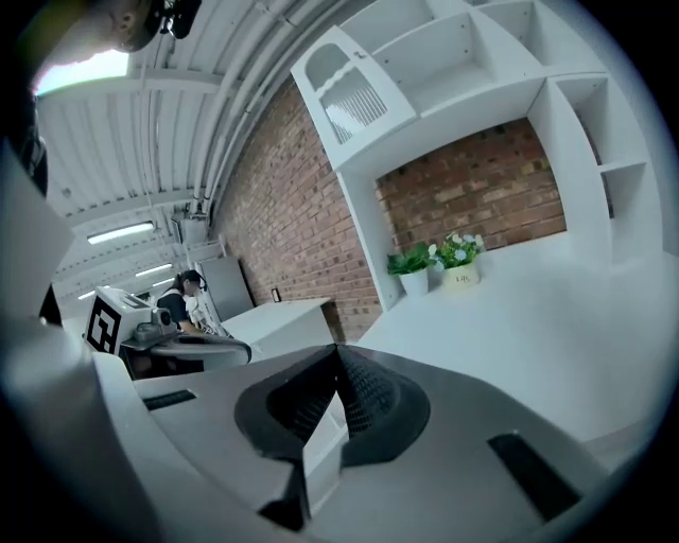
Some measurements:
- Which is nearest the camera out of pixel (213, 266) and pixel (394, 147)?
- Going with pixel (394, 147).
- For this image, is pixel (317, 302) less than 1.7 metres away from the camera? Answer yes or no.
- Yes
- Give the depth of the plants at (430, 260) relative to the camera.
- The depth is 0.485 metres.
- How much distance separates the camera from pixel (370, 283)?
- Close to 0.904 metres.
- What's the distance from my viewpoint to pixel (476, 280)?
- The camera is 0.438 metres from pixel (476, 280).
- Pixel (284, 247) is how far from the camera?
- Roughly 1.323 metres from the viewpoint.
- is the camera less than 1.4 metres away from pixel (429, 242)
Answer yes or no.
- Yes
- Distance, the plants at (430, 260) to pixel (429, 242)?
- Looks like 0.215 metres.
